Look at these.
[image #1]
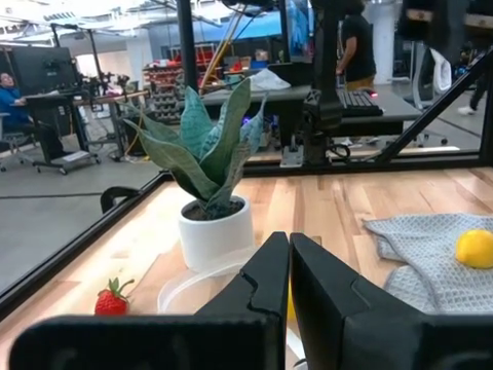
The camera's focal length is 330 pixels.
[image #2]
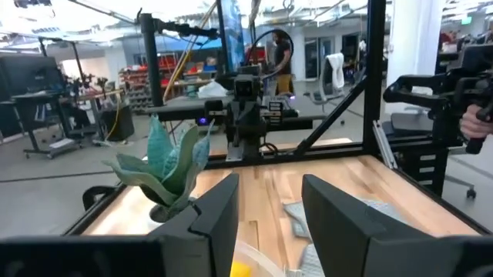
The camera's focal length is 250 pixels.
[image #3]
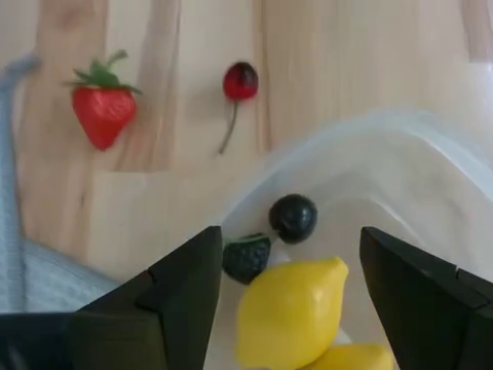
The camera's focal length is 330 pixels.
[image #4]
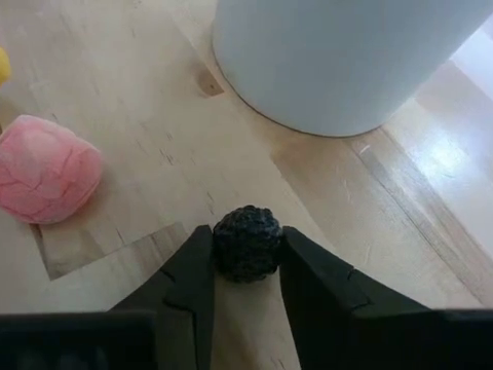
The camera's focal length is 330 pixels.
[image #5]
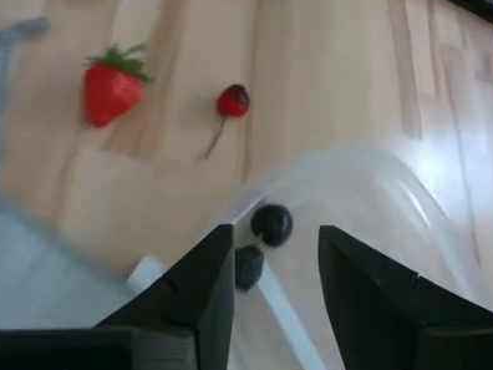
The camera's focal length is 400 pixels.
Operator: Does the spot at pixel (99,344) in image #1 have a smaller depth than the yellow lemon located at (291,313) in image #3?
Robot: yes
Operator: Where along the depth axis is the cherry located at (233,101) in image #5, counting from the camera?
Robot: 25.5 centimetres
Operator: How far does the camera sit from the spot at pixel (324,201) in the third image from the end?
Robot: 19.1 centimetres
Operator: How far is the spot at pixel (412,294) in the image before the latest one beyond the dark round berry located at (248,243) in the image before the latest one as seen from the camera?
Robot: 2.7 centimetres
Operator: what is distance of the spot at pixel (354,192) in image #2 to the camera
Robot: 55.2 centimetres
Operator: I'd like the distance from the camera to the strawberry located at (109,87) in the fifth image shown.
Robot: 21.3 centimetres
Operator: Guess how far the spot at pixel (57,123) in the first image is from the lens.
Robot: 398.4 centimetres
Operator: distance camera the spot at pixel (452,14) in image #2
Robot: 339.7 centimetres
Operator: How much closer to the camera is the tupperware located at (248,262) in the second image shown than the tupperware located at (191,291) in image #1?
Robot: 4.8 centimetres
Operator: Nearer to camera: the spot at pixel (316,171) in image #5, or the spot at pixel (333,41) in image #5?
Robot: the spot at pixel (316,171) in image #5
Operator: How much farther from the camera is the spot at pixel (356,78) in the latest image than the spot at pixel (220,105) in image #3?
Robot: 13.4 centimetres
